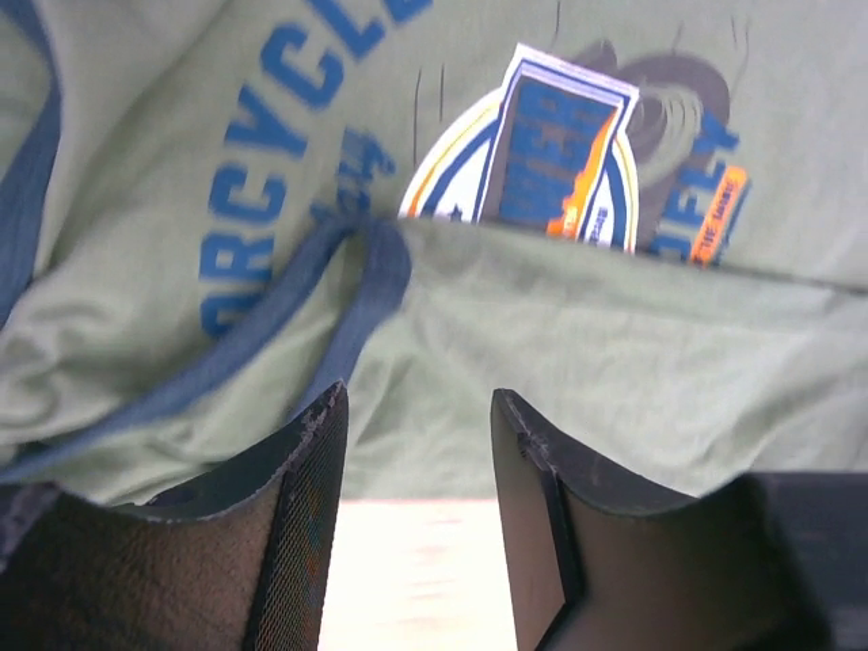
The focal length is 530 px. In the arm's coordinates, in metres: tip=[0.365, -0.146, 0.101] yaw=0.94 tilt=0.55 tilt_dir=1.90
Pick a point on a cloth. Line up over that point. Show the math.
Cloth: pixel (224, 128)
Where the gripper would land: (364, 303)
Offset right in the image ≈ -0.042 m
Offset up in the image ≈ 0.065 m
Image right, in the arm's axes = (cos(yaw), sin(yaw)) = (cos(0.94), sin(0.94)) = (0.590, 0.808)
Image up, in the arm's axes = (-sin(yaw), cos(yaw)) = (-0.808, 0.590)
Move = offset right * image right + offset up * image up = -0.042 * (0.590, 0.808) + 0.065 * (-0.808, 0.590) = (-0.077, 0.004) m
Goal = tip + move = (0.365, -0.146) + (-0.077, 0.004) = (0.288, -0.142) m
Length of the move = sqrt((-0.077)^2 + 0.004^2) = 0.077 m
Lined up already (within 0.02 m)? 0.077 >= 0.02, so no
